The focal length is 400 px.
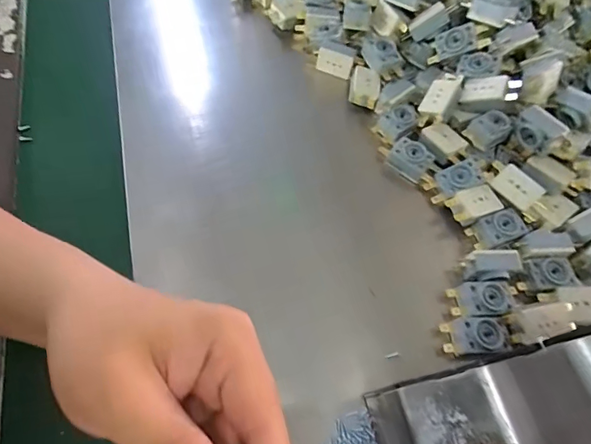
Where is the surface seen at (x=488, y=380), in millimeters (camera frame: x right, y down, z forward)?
(107, 87, 220)

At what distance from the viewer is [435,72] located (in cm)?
42.4

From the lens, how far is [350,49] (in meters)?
0.427

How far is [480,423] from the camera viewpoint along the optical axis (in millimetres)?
208

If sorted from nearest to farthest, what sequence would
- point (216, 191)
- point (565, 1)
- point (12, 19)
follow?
point (565, 1) → point (12, 19) → point (216, 191)

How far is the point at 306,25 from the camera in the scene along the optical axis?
0.459 m

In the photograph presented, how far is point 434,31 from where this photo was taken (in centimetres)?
40.6

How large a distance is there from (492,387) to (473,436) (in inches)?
1.14

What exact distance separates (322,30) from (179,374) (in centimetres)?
38.4

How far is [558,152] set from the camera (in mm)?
354

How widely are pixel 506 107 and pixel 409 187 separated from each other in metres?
0.112

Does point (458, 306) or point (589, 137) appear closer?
point (458, 306)

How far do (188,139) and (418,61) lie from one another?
0.321 meters

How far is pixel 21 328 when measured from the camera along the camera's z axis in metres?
0.217

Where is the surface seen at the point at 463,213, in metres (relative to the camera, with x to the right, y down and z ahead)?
(0.144, -0.007, 0.342)

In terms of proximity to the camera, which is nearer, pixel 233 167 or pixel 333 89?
pixel 333 89

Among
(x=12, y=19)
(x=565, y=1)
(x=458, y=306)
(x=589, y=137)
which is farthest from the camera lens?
(x=12, y=19)

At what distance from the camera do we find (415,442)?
8.04 inches

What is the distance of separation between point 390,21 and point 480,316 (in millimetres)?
308

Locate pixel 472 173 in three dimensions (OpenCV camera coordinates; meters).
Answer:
(0.157, -0.043, 0.355)

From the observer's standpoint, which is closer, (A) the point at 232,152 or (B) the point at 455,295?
(B) the point at 455,295

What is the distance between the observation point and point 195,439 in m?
0.144

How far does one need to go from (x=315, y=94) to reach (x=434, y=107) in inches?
5.82
